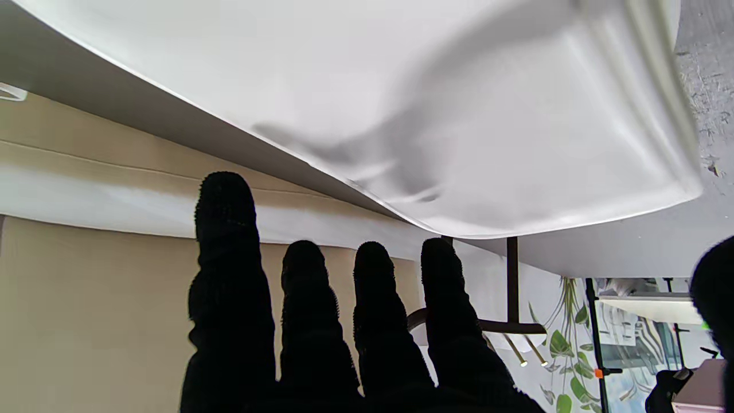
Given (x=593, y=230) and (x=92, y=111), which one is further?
(x=593, y=230)

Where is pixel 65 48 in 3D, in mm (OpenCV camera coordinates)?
(-244, -122, 242)

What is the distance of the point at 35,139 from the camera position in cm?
30.7

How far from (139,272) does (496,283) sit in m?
0.75

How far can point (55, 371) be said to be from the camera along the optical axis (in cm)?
30.3

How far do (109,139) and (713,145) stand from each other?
575mm

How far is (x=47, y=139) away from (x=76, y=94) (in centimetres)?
5.7

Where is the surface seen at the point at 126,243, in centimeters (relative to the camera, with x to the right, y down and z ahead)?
(-28.4, 4.5, 35.6)

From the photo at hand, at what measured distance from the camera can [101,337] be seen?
329mm

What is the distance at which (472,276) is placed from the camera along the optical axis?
758 millimetres

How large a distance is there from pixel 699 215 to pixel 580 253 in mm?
261

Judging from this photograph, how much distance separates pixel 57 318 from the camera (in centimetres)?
31.1

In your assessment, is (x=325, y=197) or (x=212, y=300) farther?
(x=325, y=197)

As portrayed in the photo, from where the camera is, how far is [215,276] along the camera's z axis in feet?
0.28

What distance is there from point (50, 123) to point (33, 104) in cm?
2.3

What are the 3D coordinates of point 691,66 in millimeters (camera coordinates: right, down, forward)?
(195, -85, 188)

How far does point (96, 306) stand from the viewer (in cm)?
33.2

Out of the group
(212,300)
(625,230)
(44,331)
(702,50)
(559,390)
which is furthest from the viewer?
(559,390)

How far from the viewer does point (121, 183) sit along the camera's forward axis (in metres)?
0.33

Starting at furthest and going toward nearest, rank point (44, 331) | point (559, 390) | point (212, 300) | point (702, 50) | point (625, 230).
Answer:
point (559, 390)
point (625, 230)
point (44, 331)
point (702, 50)
point (212, 300)

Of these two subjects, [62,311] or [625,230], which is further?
[625,230]

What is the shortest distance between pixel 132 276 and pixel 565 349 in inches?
43.38

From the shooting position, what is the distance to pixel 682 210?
1.264 ft
